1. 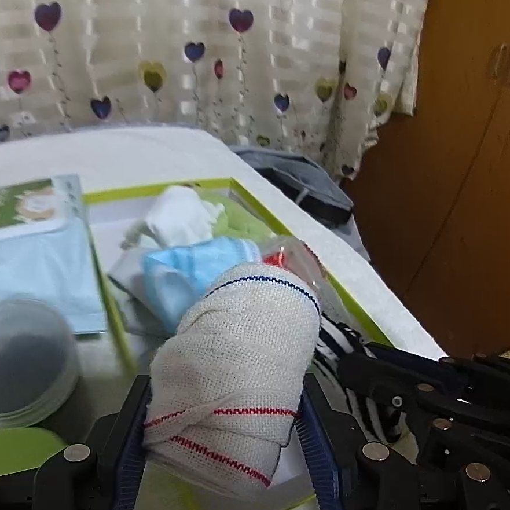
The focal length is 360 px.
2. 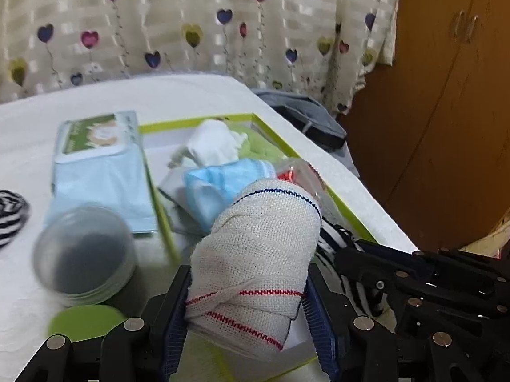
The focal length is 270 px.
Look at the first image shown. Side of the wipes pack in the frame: left.
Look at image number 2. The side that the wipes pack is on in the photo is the left.
